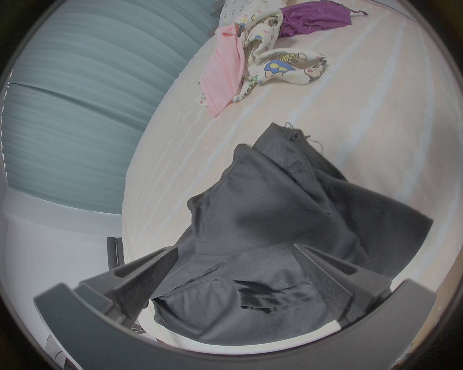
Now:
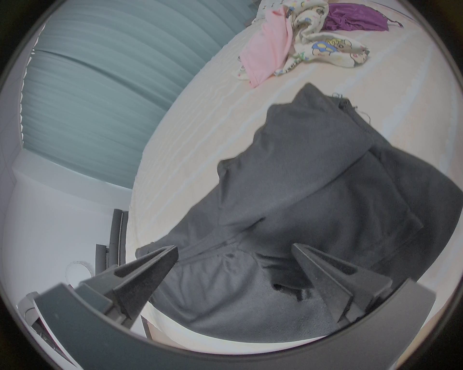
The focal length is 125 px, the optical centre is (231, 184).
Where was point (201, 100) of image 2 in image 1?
[172, 126]
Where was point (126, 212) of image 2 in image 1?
[119, 239]
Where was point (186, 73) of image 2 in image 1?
[156, 92]
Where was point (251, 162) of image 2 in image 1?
[217, 204]
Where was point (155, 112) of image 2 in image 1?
[131, 134]
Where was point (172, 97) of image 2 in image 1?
[146, 117]
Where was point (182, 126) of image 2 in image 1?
[158, 154]
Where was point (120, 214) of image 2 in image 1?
[114, 241]
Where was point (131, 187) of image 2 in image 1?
[120, 213]
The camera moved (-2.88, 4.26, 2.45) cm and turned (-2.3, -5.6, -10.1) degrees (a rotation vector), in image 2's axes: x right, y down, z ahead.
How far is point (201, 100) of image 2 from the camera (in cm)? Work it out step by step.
Same point in image 1: (172, 126)
Lens distortion: too large to triangulate
Depth by eye ≈ 39.8 cm
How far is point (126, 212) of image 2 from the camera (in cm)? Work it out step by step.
Same point in image 1: (119, 239)
Lens distortion: too large to triangulate
Depth by eye ≈ 172.0 cm
